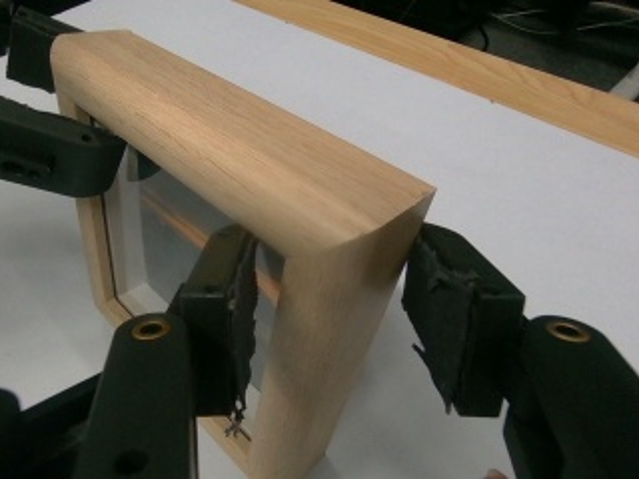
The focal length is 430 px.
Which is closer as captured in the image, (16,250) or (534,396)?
(534,396)

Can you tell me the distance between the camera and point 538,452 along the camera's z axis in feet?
0.215

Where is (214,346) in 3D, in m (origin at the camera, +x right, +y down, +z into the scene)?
(-0.018, 0.018, 0.071)

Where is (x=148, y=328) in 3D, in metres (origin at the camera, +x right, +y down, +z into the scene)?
(-0.028, 0.014, 0.069)

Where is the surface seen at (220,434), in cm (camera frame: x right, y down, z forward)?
(-3.9, 7.6, 16.5)

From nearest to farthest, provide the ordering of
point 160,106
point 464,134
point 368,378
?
point 160,106
point 368,378
point 464,134

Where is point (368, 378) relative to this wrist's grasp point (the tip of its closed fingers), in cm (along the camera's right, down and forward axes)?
(2.0, 5.1, 7.5)

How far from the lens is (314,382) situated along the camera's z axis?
0.099 metres

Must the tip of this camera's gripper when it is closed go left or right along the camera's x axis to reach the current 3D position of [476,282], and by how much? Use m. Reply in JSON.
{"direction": "right", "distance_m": 0.026}

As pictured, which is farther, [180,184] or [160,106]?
[180,184]

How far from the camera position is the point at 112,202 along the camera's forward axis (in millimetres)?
163

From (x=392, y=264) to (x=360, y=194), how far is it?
0.75 inches

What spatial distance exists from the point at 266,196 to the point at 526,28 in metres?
1.875

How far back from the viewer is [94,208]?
0.162 metres

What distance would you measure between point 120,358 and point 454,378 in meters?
0.057

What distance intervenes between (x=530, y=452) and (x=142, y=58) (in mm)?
131

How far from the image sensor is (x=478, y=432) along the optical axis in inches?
6.85

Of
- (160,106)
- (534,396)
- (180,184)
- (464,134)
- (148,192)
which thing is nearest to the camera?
(534,396)

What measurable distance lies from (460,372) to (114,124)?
101mm

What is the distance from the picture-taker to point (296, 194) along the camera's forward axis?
0.082m

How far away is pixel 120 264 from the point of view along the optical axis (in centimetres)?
17.9

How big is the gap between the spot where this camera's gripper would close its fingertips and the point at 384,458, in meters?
0.096

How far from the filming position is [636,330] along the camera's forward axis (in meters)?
0.203

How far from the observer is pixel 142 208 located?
0.154 meters

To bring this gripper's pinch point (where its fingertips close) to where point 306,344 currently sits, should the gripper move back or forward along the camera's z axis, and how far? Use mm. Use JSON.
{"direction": "back", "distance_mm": 21}

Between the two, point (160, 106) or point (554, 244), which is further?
point (554, 244)

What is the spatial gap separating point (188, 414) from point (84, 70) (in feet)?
0.329
